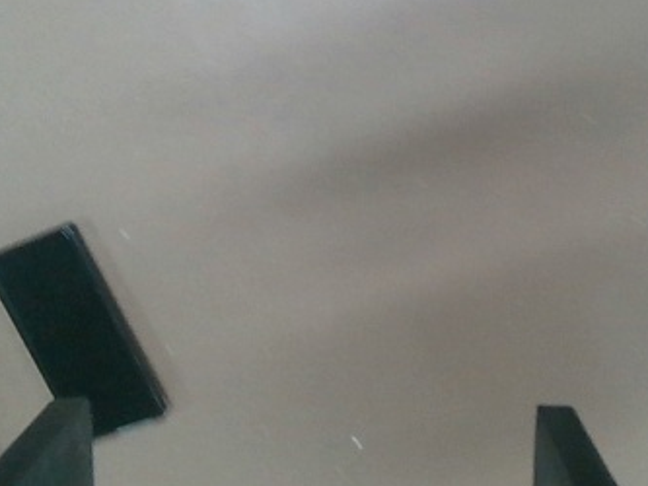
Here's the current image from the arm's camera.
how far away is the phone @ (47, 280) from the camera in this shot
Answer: 52.6 cm
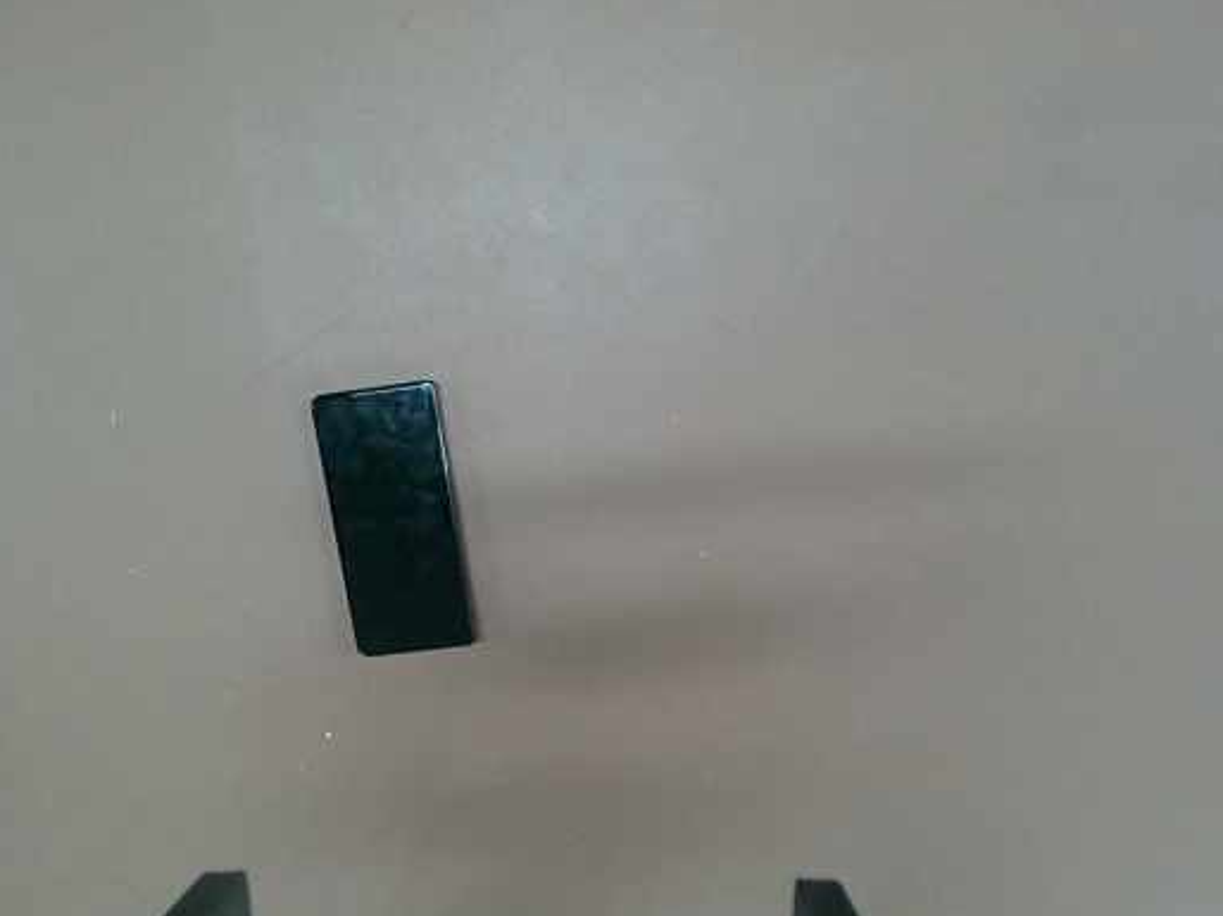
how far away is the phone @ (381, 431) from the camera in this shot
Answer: 52.4 cm
